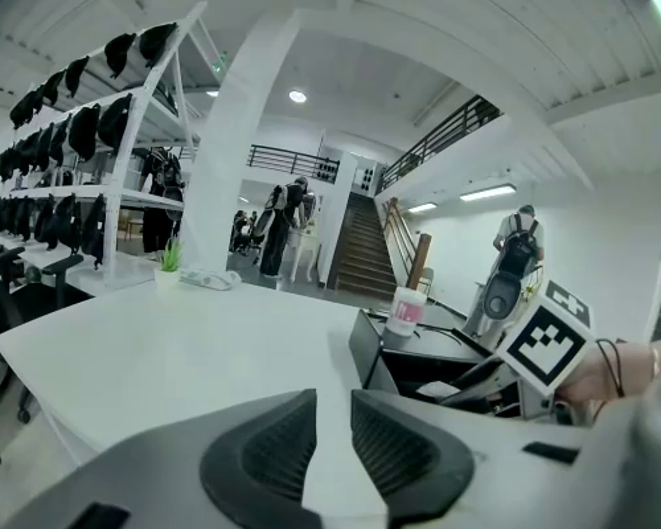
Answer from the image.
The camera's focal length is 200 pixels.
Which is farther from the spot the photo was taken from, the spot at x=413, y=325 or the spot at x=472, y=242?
The spot at x=472, y=242.
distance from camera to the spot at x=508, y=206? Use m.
2.78 m.
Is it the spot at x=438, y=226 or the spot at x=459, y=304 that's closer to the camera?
The spot at x=459, y=304.
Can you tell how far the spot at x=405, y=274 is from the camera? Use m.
3.98 m.
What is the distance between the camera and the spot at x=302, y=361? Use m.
0.30 m.
